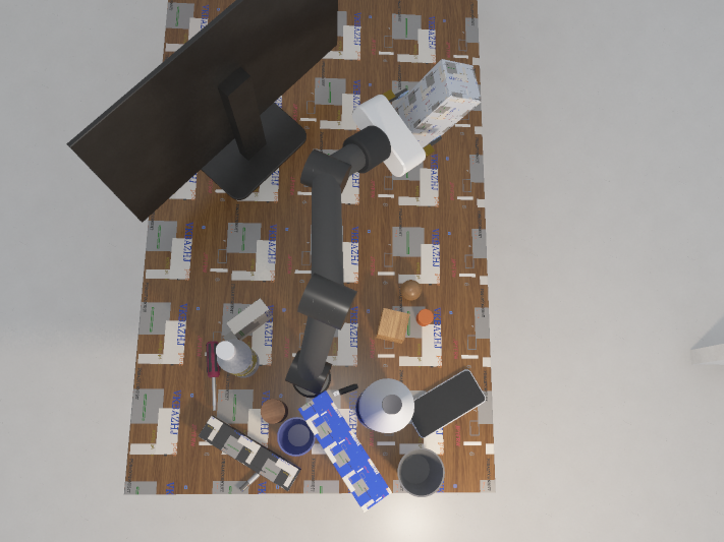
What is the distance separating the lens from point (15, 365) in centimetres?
181.8

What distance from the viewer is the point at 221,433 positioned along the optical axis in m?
1.170

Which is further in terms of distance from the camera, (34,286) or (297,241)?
(34,286)

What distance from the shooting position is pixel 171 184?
1196 millimetres

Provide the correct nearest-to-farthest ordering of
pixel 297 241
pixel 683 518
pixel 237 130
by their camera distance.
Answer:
pixel 237 130 → pixel 297 241 → pixel 683 518

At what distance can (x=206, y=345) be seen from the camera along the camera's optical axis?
122.7 cm

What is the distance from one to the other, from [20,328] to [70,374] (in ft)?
0.674

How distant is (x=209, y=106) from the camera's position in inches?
43.21

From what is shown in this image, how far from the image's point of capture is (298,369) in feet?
3.399

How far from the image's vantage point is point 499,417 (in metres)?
1.849

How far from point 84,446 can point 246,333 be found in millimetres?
878

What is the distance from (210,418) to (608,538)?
1286mm

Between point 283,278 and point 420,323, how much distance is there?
11.72 inches

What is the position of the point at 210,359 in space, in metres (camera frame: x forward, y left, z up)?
(1.212, 0.297, -0.174)

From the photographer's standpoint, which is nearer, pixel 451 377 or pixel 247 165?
pixel 451 377

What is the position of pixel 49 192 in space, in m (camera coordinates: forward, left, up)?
(1.946, 0.971, 0.243)

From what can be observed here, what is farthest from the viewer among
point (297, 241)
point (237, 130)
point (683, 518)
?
point (683, 518)

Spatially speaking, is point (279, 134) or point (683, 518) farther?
point (683, 518)

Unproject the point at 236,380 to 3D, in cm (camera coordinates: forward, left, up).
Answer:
(122.9, 24.9, -21.9)

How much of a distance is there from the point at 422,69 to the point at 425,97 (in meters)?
0.367

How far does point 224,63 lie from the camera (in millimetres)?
1038

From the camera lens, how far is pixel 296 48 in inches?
47.14

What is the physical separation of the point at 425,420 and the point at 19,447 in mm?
1240
